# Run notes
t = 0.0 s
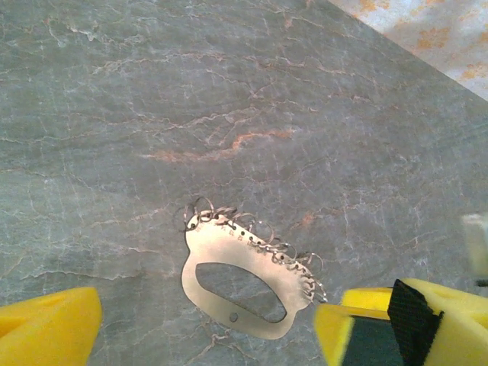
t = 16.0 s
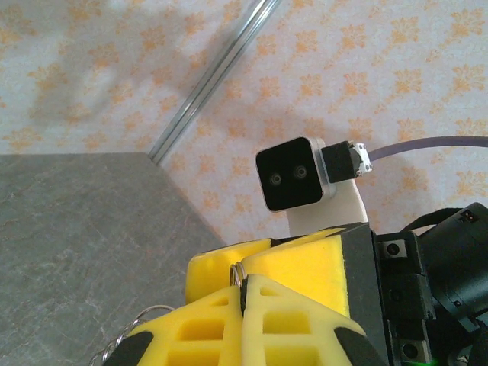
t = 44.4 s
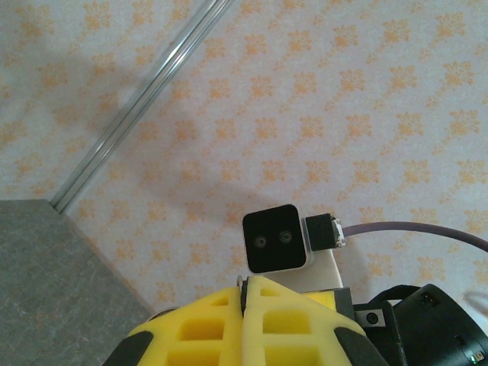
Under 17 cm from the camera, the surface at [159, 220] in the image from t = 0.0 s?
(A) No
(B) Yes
(A) No

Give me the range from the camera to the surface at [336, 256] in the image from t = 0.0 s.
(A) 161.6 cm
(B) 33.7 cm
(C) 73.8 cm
(B) 33.7 cm

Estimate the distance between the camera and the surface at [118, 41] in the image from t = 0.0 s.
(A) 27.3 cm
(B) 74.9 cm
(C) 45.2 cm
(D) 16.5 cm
(A) 27.3 cm

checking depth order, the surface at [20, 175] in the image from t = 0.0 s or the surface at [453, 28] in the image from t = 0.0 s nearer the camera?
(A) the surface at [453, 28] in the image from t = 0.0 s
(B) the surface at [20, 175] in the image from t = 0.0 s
(B) the surface at [20, 175] in the image from t = 0.0 s

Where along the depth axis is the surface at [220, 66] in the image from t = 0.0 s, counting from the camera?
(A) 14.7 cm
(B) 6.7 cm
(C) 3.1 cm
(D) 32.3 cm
(D) 32.3 cm

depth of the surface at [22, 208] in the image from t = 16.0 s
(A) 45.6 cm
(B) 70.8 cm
(A) 45.6 cm

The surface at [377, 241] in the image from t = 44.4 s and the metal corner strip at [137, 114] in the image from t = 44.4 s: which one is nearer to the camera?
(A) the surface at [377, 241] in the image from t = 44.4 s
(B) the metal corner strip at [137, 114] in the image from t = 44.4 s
(A) the surface at [377, 241] in the image from t = 44.4 s

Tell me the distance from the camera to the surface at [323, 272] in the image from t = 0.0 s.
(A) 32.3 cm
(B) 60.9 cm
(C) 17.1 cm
(A) 32.3 cm

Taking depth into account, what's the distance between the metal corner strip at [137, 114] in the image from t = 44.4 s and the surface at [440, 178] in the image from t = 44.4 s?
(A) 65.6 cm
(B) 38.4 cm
(A) 65.6 cm

